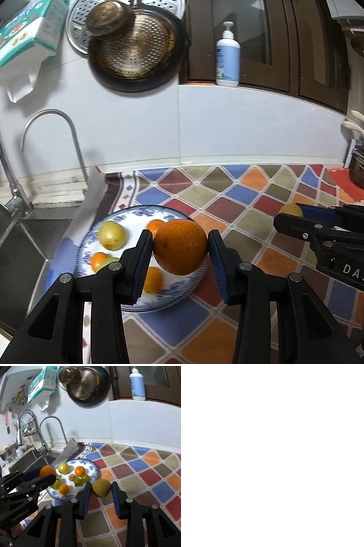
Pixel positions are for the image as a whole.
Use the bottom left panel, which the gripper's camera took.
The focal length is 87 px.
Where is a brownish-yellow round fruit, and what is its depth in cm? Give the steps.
Location: (101, 490)
Opposite edges: (93, 494), (109, 481)
Apparent span = √((109 − 93)² + (494 − 481)²) = 21 px
True span ≈ 2.7 cm
Depth = focal length × true span / apparent span = 87 × 2.7 / 21 = 11.2 cm
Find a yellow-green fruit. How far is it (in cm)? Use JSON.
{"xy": [63, 468], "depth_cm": 31.7}
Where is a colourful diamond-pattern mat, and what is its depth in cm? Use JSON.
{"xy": [150, 476], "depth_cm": 27.4}
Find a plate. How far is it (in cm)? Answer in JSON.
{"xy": [94, 468], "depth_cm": 33.4}
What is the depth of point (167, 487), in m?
0.220
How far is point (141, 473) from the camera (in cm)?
29.4
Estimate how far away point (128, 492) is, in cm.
24.0
